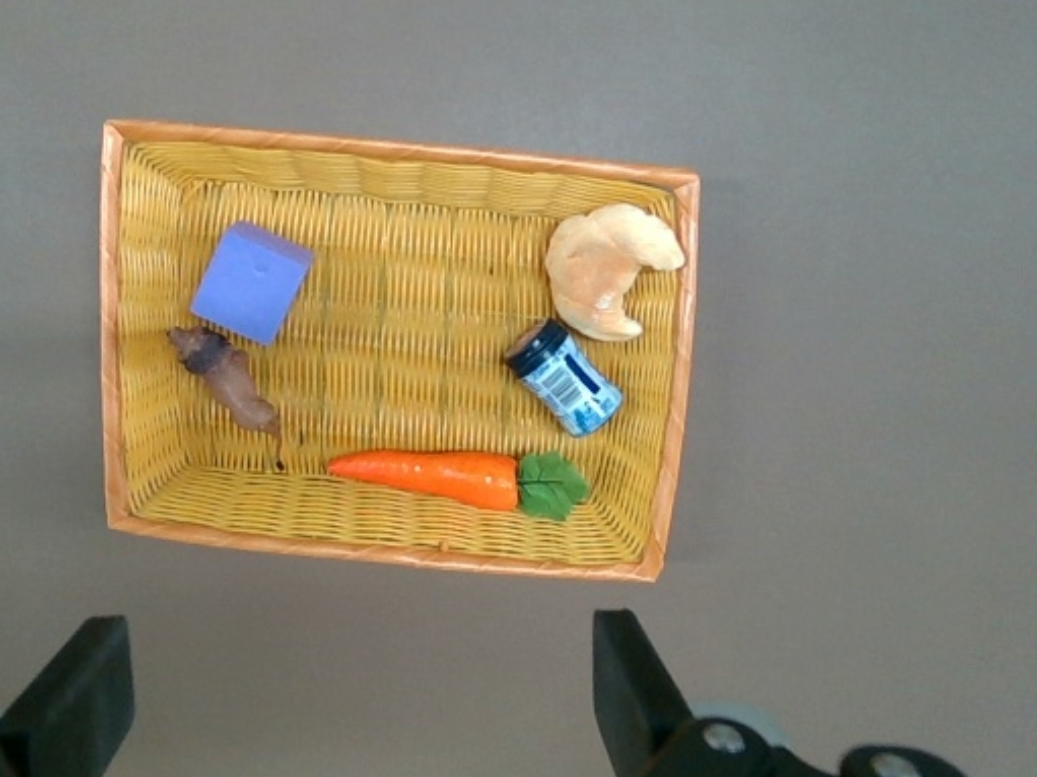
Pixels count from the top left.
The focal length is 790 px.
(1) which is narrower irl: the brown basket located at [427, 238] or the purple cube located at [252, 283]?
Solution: The purple cube
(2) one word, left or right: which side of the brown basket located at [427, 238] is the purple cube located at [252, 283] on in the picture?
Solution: Left
